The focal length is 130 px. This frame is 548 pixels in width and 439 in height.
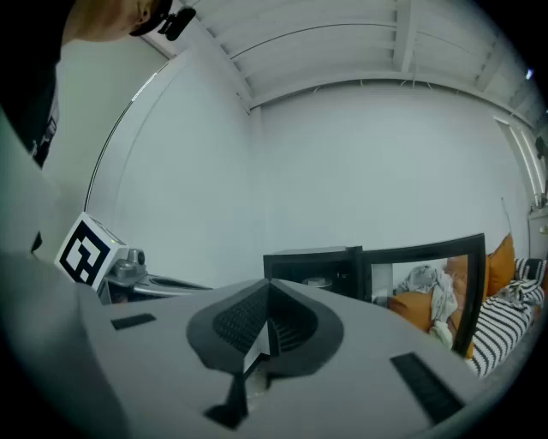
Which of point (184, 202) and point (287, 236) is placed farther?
point (287, 236)

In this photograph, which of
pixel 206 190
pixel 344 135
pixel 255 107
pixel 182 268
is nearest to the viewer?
pixel 182 268

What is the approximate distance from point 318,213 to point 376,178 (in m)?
0.529

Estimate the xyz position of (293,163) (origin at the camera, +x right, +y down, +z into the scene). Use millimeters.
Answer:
(173, -462, 1056)

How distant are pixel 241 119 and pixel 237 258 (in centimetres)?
134.4

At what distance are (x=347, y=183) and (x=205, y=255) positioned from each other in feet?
3.479

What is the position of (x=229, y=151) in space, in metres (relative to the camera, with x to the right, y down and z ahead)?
(-0.347, -0.519, 0.928)

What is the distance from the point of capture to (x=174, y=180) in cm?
53.1

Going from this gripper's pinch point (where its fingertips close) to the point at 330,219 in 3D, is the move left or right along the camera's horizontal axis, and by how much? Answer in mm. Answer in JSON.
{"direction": "right", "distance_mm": 422}

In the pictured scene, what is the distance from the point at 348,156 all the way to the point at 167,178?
1.216 m

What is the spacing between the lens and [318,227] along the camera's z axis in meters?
0.916

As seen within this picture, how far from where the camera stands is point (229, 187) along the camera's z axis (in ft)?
2.919

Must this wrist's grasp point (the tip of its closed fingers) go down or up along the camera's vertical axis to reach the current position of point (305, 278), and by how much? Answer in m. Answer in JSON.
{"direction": "down", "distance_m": 0.267}

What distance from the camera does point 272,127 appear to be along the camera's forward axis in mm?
1194

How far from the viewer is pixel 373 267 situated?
0.322 meters

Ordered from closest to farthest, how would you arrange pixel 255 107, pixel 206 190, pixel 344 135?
pixel 206 190 → pixel 344 135 → pixel 255 107

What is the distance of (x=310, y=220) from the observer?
944mm

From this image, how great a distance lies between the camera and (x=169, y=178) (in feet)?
1.672

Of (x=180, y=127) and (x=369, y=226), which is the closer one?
(x=180, y=127)

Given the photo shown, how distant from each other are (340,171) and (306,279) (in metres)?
0.816

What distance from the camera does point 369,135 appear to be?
33.24 inches

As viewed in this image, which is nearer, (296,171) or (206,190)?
(206,190)

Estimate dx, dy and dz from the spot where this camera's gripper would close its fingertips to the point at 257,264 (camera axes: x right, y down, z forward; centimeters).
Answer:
(-12.0, 33.0, 89.9)

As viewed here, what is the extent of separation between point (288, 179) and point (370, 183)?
0.646m

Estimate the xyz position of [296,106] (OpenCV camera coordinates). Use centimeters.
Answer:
(25.6, -119.6, 114.1)

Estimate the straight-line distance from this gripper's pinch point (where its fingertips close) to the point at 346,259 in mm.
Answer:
413

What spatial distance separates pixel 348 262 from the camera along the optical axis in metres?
0.422
